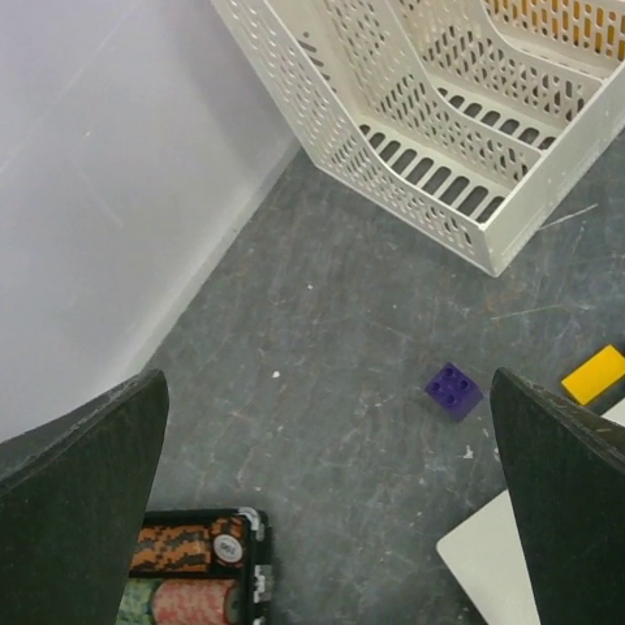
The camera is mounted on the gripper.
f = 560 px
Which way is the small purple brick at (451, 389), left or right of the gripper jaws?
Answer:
right
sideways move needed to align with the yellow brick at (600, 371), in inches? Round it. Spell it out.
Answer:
right eight inches
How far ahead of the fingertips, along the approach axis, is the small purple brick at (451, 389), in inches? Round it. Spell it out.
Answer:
six inches
